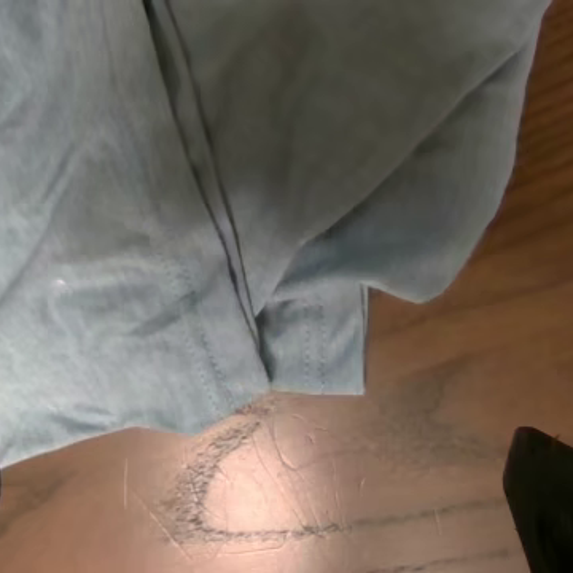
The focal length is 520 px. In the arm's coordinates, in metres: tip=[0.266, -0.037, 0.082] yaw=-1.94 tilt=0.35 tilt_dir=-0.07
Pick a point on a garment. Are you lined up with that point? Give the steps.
Garment: at (89, 196)
Going straight down, the gripper lands at: (275, 356)
Offset right in the picture ≈ -0.069 m
Offset up in the picture ≈ 0.058 m
Picture right, in the arm's axes = (cos(yaw), sin(yaw)) = (cos(-1.94), sin(-1.94)) = (-0.361, -0.933)
Picture up, in the arm's axes = (-sin(yaw), cos(yaw)) = (0.933, -0.361)
Move = offset right × picture right + offset up × picture up = -0.069 × (-0.361, -0.933) + 0.058 × (0.933, -0.361) = (0.079, 0.043) m
New position = tip + move = (0.266, -0.037) + (0.079, 0.043) = (0.345, 0.006) m
Length of the move = √(0.079² + 0.043²) = 0.090 m
Lined up (within 0.02 m)? 0.090 ≥ 0.02, so no
